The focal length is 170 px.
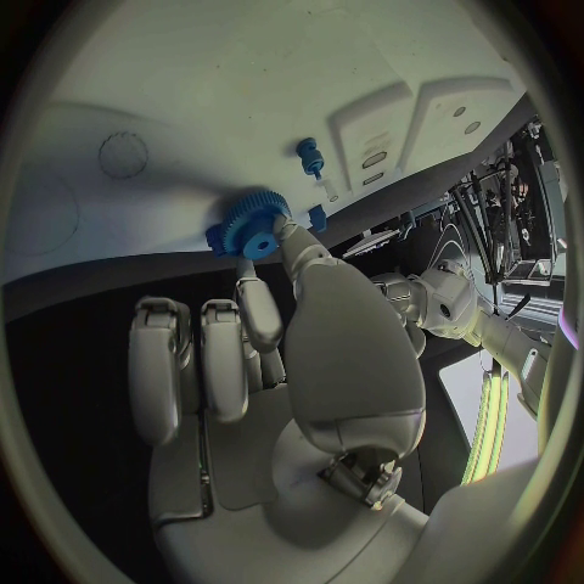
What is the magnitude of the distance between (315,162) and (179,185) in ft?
0.267

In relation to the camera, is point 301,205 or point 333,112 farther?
point 301,205

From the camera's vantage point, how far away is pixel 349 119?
6.9cm

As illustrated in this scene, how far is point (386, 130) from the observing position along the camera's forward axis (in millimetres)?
79

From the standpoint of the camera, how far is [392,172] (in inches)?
5.62

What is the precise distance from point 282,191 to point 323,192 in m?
0.053

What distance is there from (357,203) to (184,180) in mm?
242

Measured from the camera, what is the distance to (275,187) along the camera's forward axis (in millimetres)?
123

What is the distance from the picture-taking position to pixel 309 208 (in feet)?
0.613

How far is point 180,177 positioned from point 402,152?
179 millimetres

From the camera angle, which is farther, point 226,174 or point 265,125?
point 226,174

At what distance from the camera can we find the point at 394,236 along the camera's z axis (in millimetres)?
1246

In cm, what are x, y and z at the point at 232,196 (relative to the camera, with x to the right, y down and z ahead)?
(-4.0, -5.7, 11.1)

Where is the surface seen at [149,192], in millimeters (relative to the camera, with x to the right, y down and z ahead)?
(-76, -44, 65)

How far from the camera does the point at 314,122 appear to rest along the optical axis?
0.073 m

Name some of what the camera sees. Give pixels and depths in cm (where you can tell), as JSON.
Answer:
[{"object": "white task board", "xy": [183, 99]}, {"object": "small blue peg", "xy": [312, 157], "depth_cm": 8.6}, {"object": "blue gear", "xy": [247, 225]}]

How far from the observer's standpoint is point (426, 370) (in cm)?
179.2

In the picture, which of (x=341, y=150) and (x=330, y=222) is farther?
(x=330, y=222)
